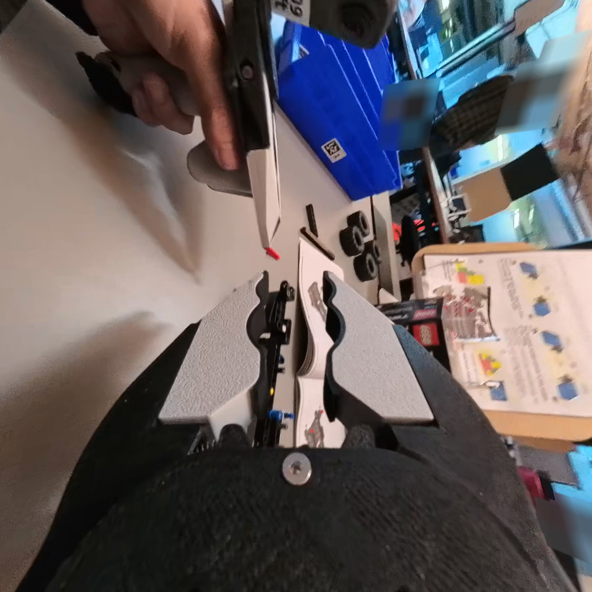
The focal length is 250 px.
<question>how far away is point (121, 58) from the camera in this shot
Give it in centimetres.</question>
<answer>15.7 centimetres</answer>
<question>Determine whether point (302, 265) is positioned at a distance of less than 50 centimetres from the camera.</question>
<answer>yes</answer>
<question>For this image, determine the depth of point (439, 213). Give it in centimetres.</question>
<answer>176.9 centimetres</answer>
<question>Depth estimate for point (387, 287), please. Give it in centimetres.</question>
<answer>63.5 centimetres</answer>
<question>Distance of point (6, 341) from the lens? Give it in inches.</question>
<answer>4.9 inches</answer>
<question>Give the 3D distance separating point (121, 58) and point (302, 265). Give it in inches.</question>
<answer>9.8 inches</answer>
